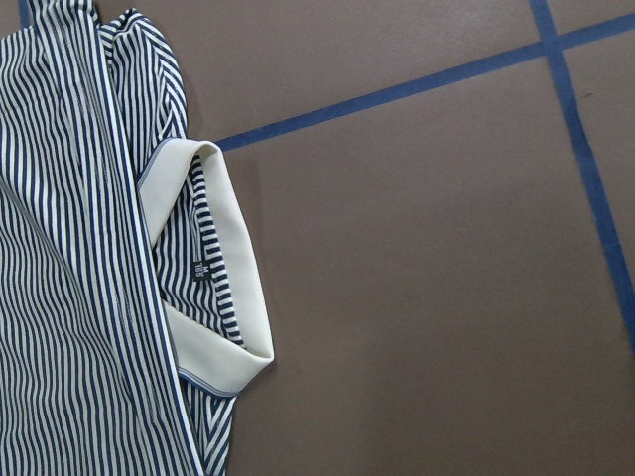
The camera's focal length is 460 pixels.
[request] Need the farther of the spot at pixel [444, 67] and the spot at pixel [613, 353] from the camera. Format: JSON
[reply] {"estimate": "spot at pixel [444, 67]"}
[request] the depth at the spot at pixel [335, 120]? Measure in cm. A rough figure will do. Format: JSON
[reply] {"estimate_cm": 32}
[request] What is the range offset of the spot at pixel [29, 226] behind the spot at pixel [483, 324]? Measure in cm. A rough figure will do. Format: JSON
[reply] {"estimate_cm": 9}
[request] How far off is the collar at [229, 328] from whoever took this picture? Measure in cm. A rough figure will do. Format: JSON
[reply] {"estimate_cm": 31}
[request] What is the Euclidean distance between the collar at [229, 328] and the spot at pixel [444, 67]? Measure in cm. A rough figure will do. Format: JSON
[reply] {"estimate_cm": 23}
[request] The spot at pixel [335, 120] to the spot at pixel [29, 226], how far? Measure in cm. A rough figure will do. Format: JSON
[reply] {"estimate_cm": 26}
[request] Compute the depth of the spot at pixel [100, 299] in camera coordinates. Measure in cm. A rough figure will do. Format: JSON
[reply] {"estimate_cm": 34}
